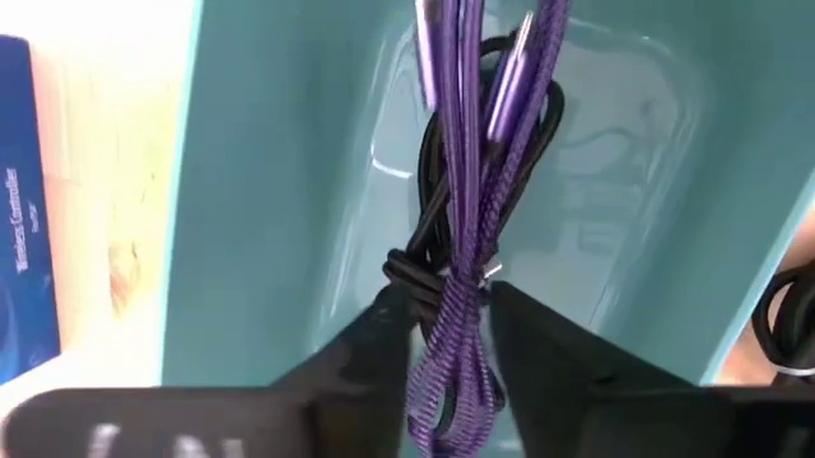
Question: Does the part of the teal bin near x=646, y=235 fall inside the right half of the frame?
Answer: yes

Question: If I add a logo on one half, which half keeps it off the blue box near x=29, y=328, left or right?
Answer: right

